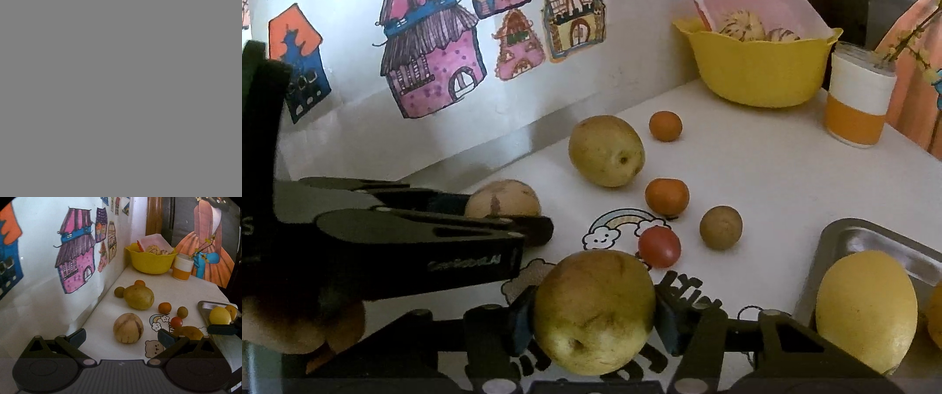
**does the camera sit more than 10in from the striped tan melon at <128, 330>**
nope

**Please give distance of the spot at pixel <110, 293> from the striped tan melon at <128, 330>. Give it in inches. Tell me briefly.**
Estimated: 6in.

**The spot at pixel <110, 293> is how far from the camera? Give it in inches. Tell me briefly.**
I'd say 11in.

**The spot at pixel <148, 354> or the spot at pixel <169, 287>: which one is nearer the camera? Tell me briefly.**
The spot at pixel <148, 354> sits closer.

